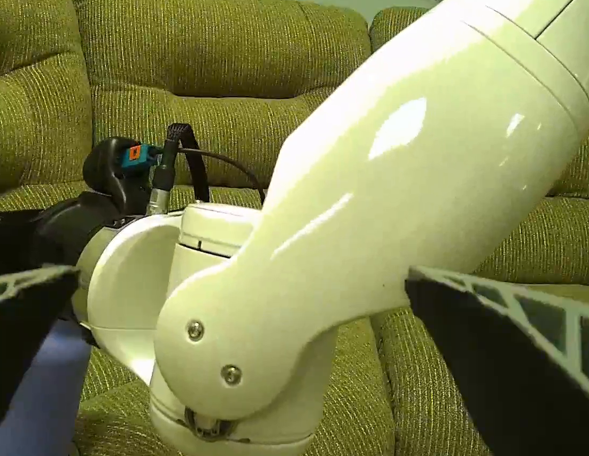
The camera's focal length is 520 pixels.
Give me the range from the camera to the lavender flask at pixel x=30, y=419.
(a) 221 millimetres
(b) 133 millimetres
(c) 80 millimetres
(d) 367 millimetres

(d) 367 millimetres

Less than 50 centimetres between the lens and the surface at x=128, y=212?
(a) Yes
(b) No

(a) Yes

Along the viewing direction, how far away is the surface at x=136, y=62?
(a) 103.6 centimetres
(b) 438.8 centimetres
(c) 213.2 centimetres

(a) 103.6 centimetres

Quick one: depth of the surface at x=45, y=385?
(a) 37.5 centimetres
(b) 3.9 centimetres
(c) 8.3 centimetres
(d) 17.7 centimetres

(a) 37.5 centimetres

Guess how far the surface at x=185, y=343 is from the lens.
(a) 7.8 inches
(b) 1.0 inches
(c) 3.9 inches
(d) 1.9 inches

(a) 7.8 inches

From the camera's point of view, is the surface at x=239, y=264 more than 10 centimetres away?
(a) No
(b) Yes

(b) Yes

